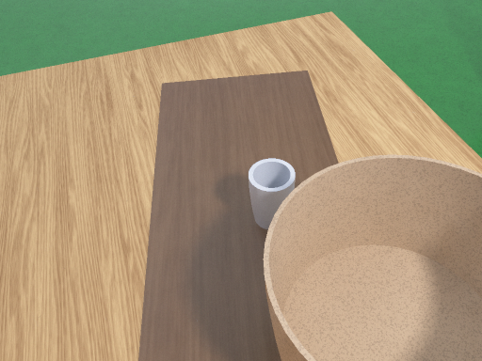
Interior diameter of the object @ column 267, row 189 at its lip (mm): 38
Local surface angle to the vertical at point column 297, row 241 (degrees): 6
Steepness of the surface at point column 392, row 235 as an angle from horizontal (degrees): 83
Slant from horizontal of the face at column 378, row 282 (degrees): 0
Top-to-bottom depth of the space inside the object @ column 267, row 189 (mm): 62
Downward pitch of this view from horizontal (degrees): 46
